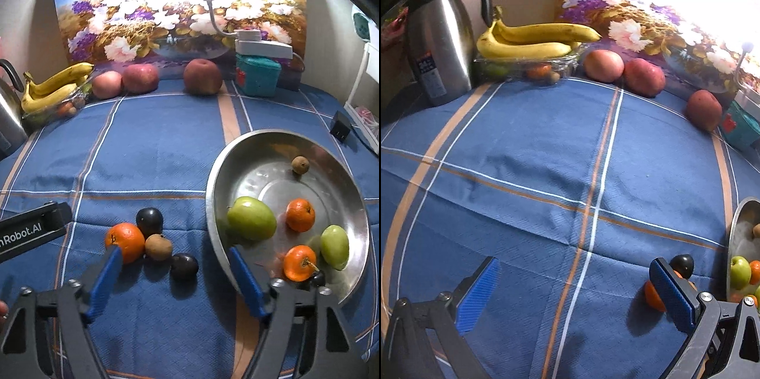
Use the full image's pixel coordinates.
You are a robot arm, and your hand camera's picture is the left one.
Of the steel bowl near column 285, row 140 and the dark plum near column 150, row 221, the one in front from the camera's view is the dark plum.
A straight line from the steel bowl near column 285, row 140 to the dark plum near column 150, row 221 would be 20.8 cm long.
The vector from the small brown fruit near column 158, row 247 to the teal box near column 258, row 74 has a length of 34.3 cm.
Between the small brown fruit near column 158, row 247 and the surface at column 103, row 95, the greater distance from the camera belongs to the surface at column 103, row 95.
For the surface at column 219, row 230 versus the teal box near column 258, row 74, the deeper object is the teal box near column 258, row 74.
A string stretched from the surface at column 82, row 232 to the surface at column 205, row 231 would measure 14.3 cm.
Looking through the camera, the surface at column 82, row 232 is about 18.0 cm away.
